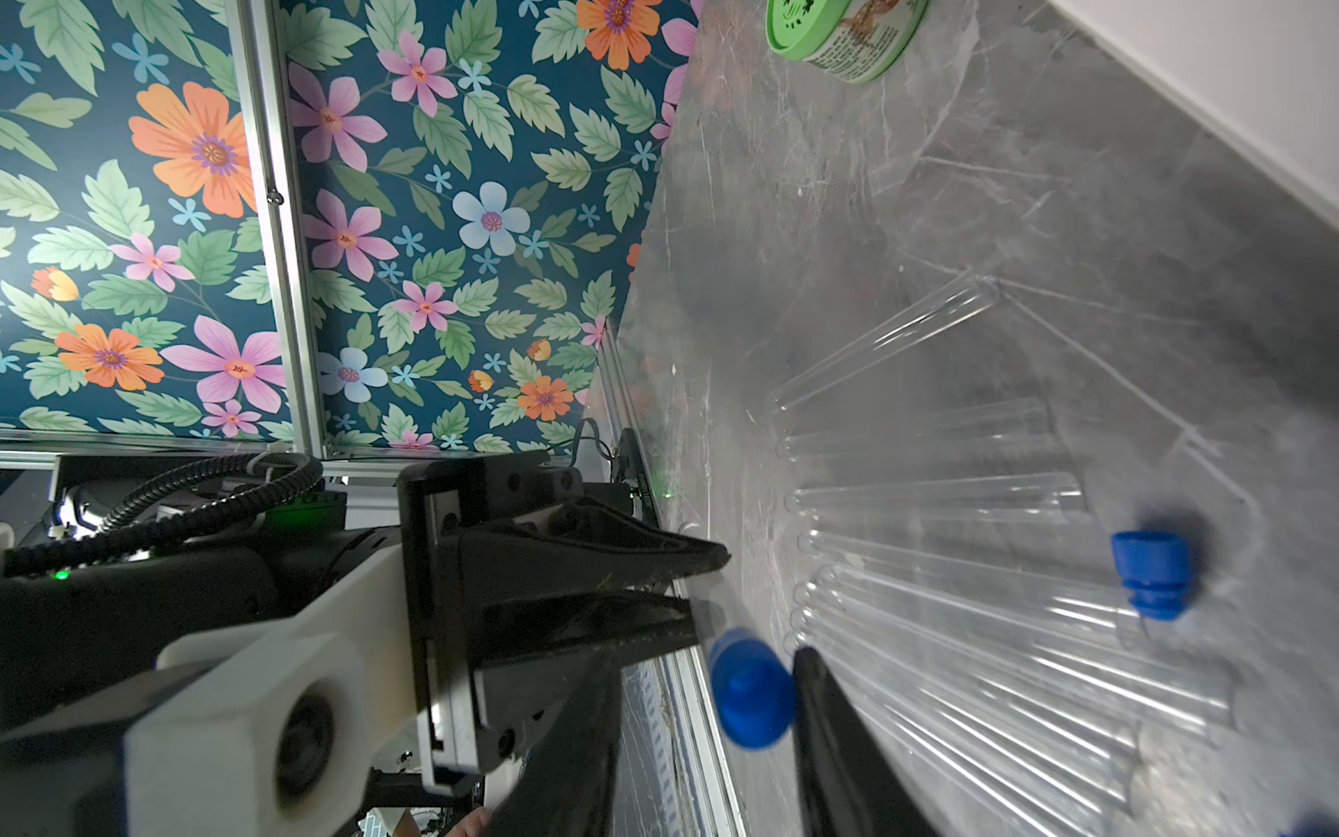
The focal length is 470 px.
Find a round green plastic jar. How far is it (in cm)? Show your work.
Position in the image: (848, 36)
Endpoints: (768, 41), (909, 41)
Size in the image = 909 − 768 = 141 px
Real size ≈ 6.8 cm
Depth = focal length × real size / size in the image = 470 × 6.8 / 141 = 22.7 cm
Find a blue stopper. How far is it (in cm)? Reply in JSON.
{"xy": [1155, 570], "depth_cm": 12.8}
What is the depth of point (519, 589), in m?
0.153
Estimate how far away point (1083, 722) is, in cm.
14.7
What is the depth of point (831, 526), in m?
0.251
